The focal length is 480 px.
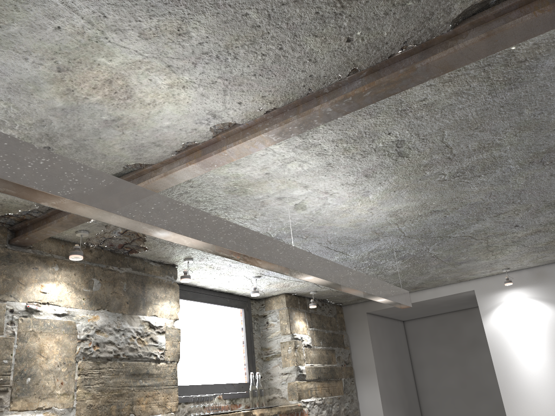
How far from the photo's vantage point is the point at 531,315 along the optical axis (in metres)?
4.92

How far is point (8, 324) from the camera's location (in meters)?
2.50

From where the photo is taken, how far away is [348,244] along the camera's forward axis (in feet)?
11.8

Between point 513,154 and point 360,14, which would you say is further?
point 513,154

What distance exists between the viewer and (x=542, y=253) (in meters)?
4.49

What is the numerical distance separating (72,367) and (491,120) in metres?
2.54

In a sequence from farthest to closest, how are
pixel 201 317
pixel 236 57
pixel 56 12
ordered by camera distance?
1. pixel 201 317
2. pixel 236 57
3. pixel 56 12

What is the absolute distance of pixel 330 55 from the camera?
159 cm

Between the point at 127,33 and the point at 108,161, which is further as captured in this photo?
the point at 108,161

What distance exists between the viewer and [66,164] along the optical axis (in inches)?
47.9

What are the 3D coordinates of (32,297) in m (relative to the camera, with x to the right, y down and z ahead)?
(-1.35, 0.49, 2.65)

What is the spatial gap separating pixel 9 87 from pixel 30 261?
4.63ft

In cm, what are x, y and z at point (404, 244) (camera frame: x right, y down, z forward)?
(99, 29, 375)

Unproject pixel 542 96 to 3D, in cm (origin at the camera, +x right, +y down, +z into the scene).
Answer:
(108, -45, 195)

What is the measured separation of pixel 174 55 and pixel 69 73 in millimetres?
348

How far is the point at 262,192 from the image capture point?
2561 millimetres

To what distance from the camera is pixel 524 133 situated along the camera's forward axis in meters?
2.23

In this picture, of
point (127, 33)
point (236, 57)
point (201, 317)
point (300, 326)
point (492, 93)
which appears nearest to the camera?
point (127, 33)

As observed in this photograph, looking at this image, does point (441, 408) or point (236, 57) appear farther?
point (441, 408)

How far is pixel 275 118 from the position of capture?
1.87m

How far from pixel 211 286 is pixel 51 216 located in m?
2.06

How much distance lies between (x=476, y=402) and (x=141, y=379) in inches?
190

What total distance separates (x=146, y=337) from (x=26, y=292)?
2.88ft
